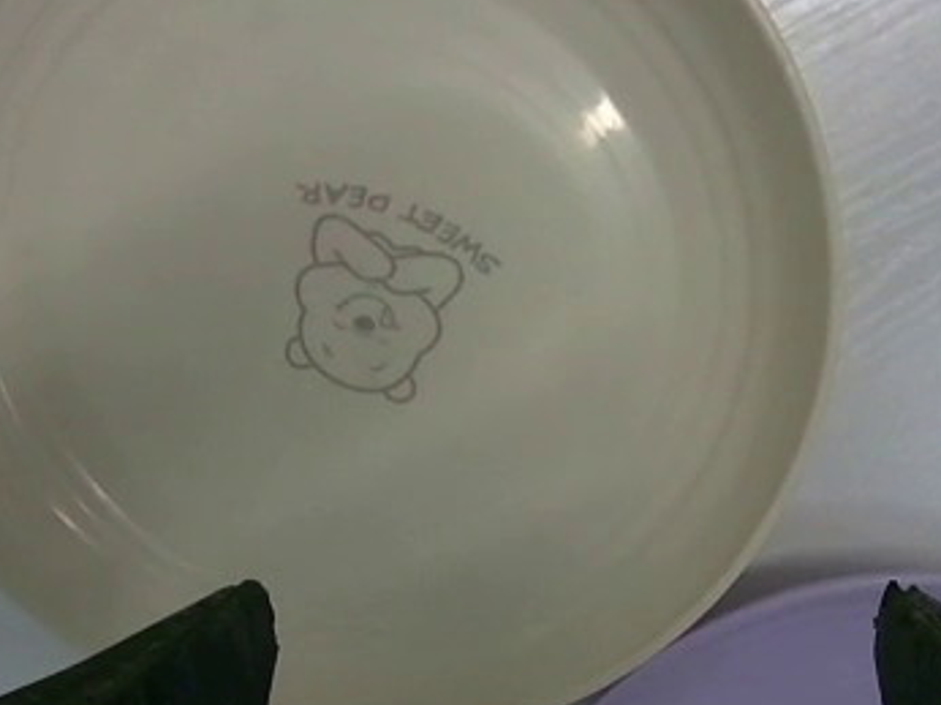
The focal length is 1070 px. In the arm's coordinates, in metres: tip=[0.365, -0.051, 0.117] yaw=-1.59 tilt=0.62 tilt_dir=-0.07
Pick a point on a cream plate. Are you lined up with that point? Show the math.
Cream plate: at (338, 235)
Spot straight below the gripper: (571, 450)
Gap right in the image ≈ -0.049 m
Gap up in the image ≈ 0.050 m
Image right, in the arm's axes = (cos(yaw), sin(yaw)) = (cos(-1.59), sin(-1.59)) = (-0.019, -1.000)
Image up, in the arm's axes = (-sin(yaw), cos(yaw)) = (1.000, -0.019)
Move = gap right × image right + gap up × image up = -0.049 × (-0.019, -1.000) + 0.050 × (1.000, -0.019) = (0.051, 0.048) m
Target = tip + move = (0.365, -0.051) + (0.051, 0.048) = (0.416, -0.003) m
Length of the move = √(0.051² + 0.048²) = 0.070 m
Lined up (within 0.02 m)? 0.070 ≥ 0.02, so no
